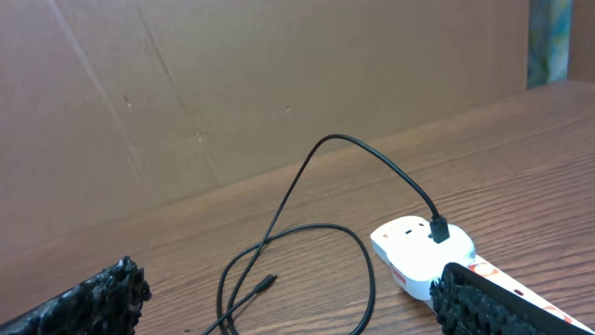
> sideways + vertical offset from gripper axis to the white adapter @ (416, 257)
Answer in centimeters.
Right 10.5 cm, then down 10.9 cm
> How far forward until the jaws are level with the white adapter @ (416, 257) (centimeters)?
~13.4 cm
